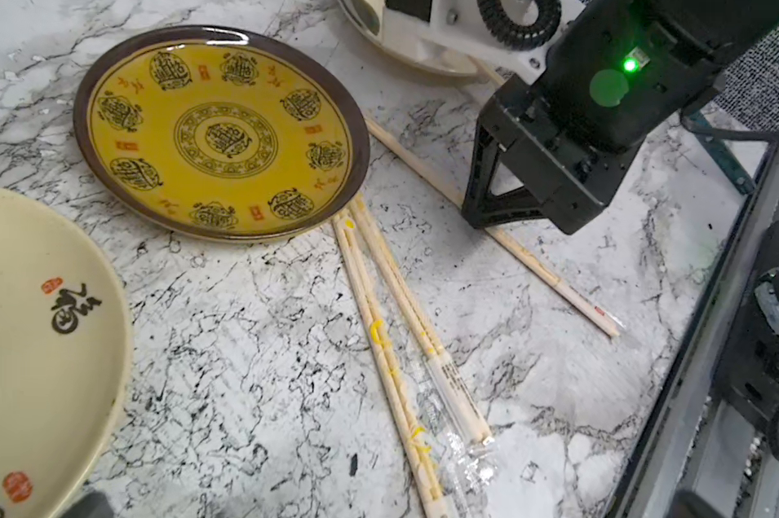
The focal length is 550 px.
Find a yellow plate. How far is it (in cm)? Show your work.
Position in the image: (221, 132)
Edge pixels: (78, 95), (364, 172)
Span in pixels = √((364 − 78)² + (172 − 95)²) = 296 px
Real span ≈ 14.6 cm
Depth = focal length × real span ÷ span in pixels = 550 × 14.6 ÷ 296 = 27.1 cm
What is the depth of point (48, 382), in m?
0.197
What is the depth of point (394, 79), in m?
0.383
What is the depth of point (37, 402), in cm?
19.2
